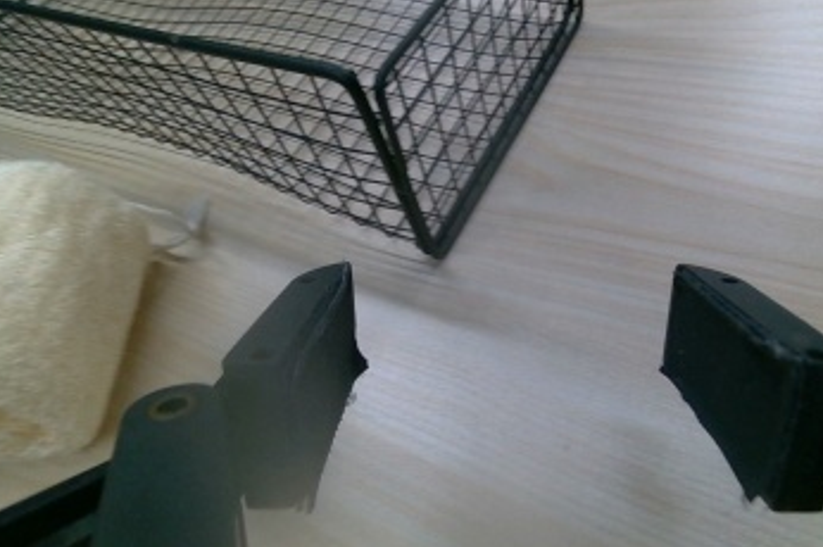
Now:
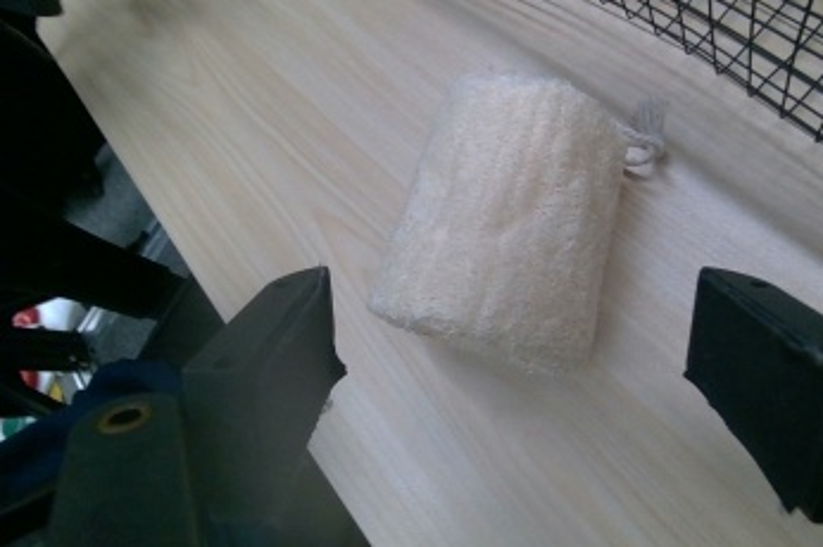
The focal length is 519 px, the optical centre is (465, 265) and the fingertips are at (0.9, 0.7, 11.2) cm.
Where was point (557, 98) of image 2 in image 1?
[39, 171]
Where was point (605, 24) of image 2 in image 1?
[142, 152]
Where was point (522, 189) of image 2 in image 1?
out of view
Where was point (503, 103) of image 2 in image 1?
out of view
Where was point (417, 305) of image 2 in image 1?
out of view
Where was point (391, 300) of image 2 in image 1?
out of view
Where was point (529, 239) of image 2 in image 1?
out of view
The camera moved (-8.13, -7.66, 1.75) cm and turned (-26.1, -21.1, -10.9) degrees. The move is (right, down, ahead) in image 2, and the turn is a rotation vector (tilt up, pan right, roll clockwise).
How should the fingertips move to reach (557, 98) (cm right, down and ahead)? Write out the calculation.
In image 1: (39, 171)
Lens distortion: small
Corrected for the turn = (39, 171) rotated by (26.1, 21.1, 10.9) degrees = (285, -133)
Parallax in x = 285 - 557 = -272 px
Pixels from centre = 285 - 465 = -180 px
Depth = (focal length * move right - pixels from centre * move ahead) / parallax = (519 * (-8.13) - (-180) * 1.75) / (-272) = (-4219.47 - (-315)) / (-272) = -3904.47 / (-272) = 14.4 cm
Right of the camera = (x - centre x) * depth / focal length = (557 - 465) * 14.4 / 519 = 2.6 cm
Down from the camera = (y - centre y) * depth / focal length = (98 - 265) * 14.4 / 519 = -4.6 cm
Offset = (right, down, depth) - fingertips = (2.6, -4.6, 14.4) - (0.9, 0.7, 11.2) = (1.7, -5.3, 3.2) cm
Is that point where the fingertips would close? no
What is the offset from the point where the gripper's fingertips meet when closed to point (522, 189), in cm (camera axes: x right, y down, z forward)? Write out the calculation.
In image 1: out of view, so can't triangulate
Depth by eye ≈ 13.7 cm
Right of the camera = (x - centre x) * depth / focal length = (522 - 465) * 13.7 / 519 = 1.5 cm
Down from the camera = (y - centre y) * depth / focal length = (189 - 265) * 13.7 / 519 = -2.0 cm
Offset = (right, down, depth) - fingertips = (1.5, -2.0, 13.7) - (0.9, 0.7, 11.2) = (0.6, -2.7, 2.5) cm
Is that point where the fingertips would close? no
